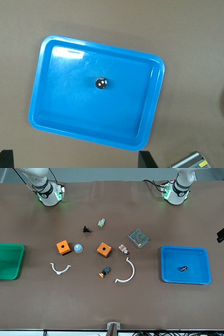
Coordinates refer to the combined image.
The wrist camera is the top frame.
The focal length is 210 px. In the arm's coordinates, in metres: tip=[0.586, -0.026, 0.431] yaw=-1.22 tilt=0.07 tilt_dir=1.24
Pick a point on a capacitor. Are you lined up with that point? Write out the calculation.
Capacitor: pixel (101, 83)
Spot straight below the gripper: (94, 97)
Error right in the image ~ 0.020 m
Error up in the image ~ 0.044 m
Image right, in the arm's axes = (cos(yaw), sin(yaw)) = (cos(-1.22), sin(-1.22)) = (0.344, -0.939)
Image up, in the arm's axes = (-sin(yaw), cos(yaw)) = (0.939, 0.344)
Move = error right * image right + error up * image up = 0.020 * (0.344, -0.939) + 0.044 * (0.939, 0.344) = (0.048, -0.004) m
Goal = tip + move = (0.586, -0.026) + (0.048, -0.004) = (0.634, -0.030) m
Distance to move = sqrt(0.048**2 + (-0.004)**2) = 0.048 m
Lined up (within 0.02 m)? 0.048 >= 0.02, so no
